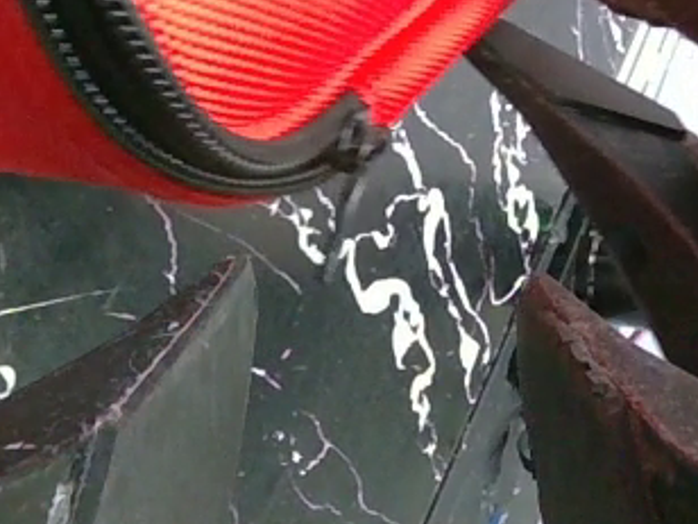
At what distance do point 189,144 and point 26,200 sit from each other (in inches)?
3.87

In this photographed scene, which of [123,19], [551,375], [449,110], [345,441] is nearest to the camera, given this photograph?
[123,19]

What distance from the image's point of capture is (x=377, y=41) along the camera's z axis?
14.9cm

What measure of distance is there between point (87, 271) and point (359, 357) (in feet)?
0.42

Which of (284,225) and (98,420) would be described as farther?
(284,225)

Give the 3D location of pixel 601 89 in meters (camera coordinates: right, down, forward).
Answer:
(0.058, -0.040, 0.200)

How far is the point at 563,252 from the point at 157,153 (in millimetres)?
385

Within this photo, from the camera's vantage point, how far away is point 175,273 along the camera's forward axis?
235mm

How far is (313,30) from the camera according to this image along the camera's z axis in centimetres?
13.0

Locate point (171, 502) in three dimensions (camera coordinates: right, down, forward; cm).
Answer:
(-1.9, 2.6, 10.1)

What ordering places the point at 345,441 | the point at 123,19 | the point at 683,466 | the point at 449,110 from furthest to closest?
the point at 449,110
the point at 345,441
the point at 123,19
the point at 683,466

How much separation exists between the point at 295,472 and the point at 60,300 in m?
0.12

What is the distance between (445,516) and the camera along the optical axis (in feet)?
1.31

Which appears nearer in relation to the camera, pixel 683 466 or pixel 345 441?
pixel 683 466

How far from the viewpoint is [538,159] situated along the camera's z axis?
43.3 cm

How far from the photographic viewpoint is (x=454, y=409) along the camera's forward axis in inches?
15.36

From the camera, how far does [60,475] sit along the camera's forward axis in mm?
69

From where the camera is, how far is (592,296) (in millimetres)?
475

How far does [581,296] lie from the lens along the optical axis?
477 mm

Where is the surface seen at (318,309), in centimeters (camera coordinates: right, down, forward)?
(-1.0, 1.5, 29.2)

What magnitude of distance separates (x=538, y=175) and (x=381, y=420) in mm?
163

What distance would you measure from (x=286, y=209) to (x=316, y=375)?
59 mm

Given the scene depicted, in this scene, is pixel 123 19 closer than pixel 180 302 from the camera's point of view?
Yes
